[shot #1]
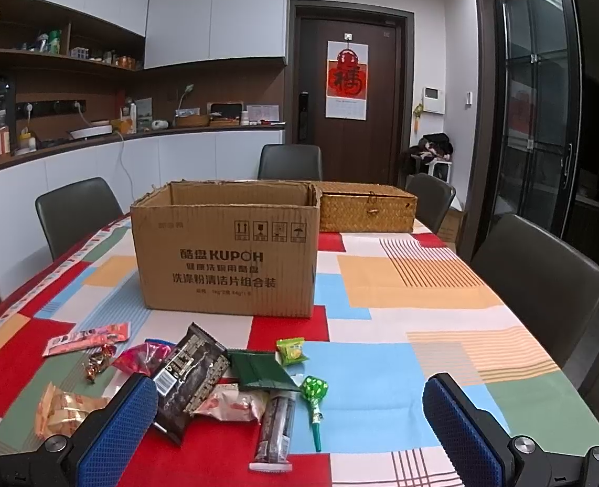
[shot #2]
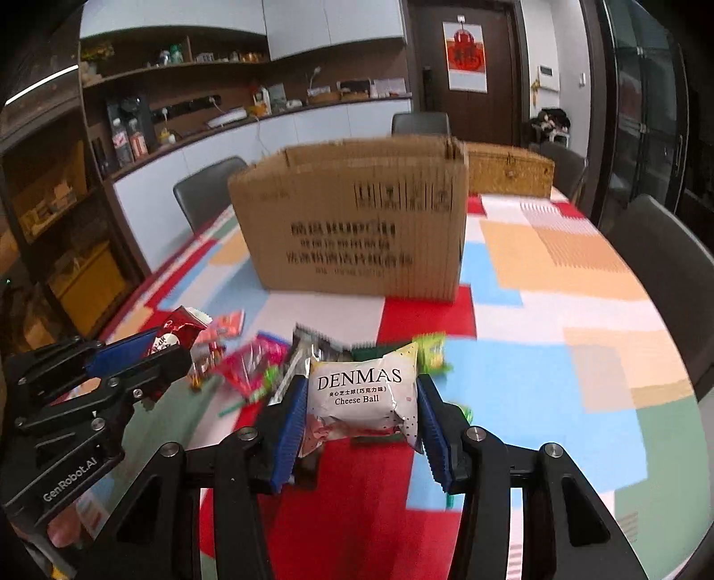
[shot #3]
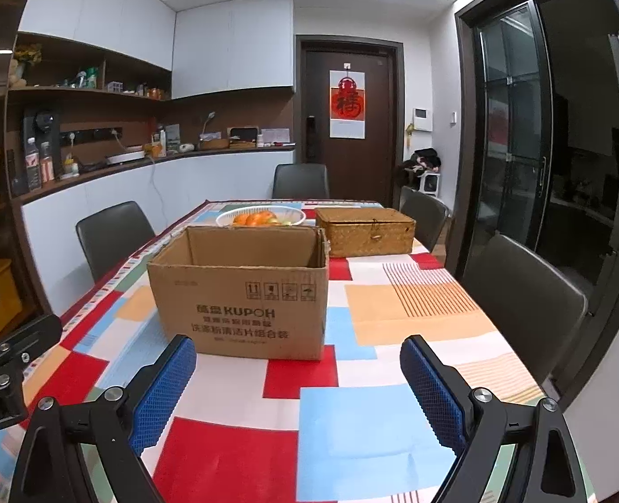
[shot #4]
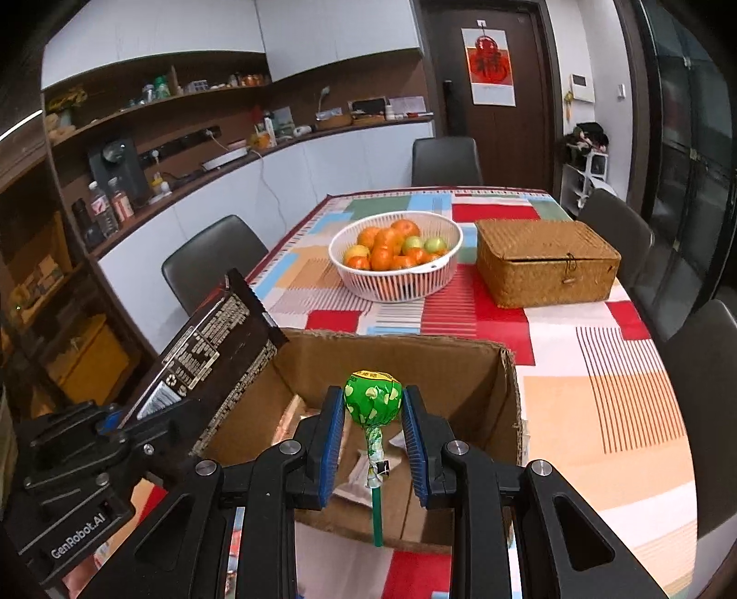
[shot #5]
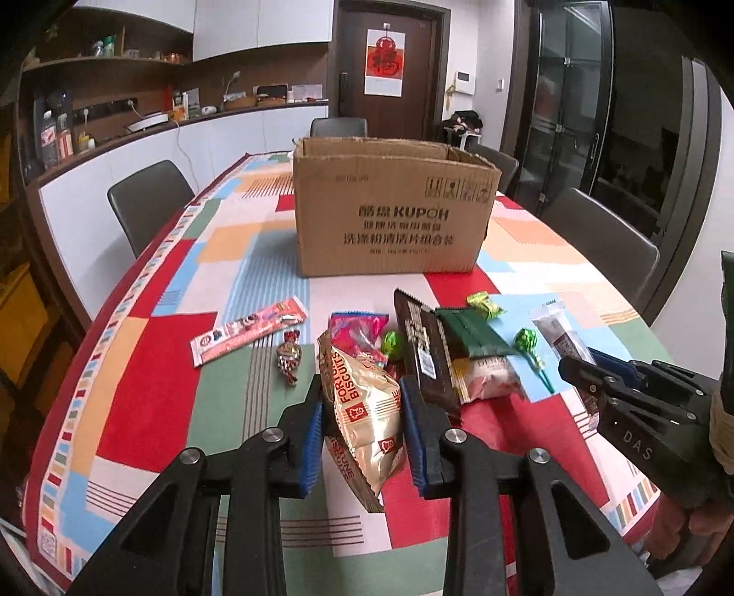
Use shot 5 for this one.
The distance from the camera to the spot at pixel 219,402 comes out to 20.7 centimeters.
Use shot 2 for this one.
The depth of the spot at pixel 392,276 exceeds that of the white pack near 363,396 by 17.4 centimeters.
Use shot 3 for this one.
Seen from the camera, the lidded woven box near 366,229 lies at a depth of 67.9 centimeters.
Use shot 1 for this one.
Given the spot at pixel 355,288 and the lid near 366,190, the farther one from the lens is the lid near 366,190.
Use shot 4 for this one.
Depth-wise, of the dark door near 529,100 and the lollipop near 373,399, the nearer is the lollipop.
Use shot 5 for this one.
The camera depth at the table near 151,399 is 19.7 centimeters.
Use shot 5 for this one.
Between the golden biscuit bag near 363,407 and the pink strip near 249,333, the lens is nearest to the golden biscuit bag.
